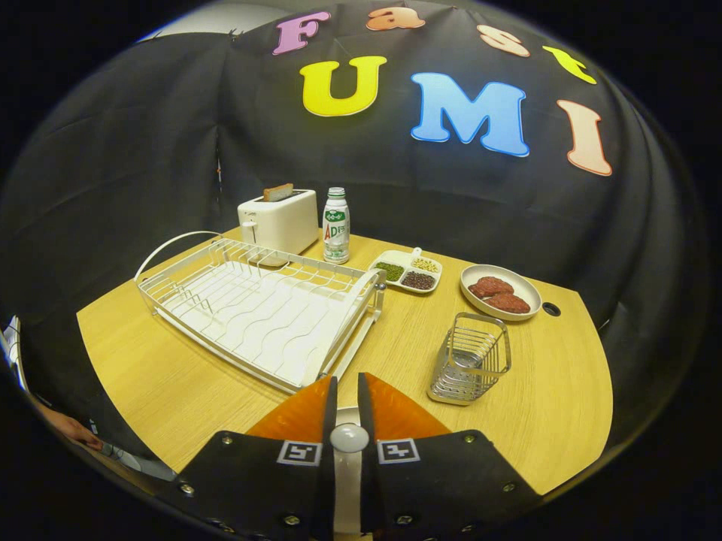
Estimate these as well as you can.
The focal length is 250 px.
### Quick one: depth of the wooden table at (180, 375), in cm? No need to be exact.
23 cm.

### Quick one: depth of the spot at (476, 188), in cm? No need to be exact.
56 cm.

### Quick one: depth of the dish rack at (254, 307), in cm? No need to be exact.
37 cm.

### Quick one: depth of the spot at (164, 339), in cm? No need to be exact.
28 cm.

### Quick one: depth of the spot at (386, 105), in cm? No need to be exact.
52 cm.

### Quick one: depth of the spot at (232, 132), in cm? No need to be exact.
70 cm.

